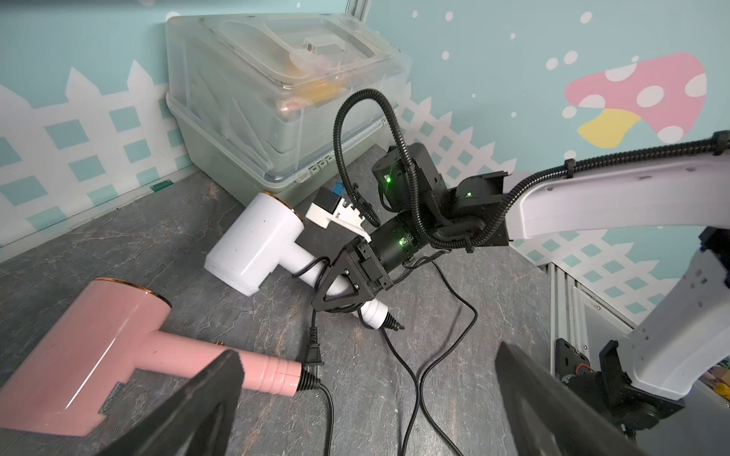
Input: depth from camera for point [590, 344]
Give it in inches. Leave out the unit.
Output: 21.6
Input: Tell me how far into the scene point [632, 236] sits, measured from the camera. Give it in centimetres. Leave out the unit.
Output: 55.8
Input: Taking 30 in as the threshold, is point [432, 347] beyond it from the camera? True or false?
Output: False
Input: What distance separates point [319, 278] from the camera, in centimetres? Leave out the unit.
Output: 33.5
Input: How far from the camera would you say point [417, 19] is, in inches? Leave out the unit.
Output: 21.5
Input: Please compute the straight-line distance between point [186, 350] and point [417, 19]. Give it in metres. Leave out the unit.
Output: 0.671
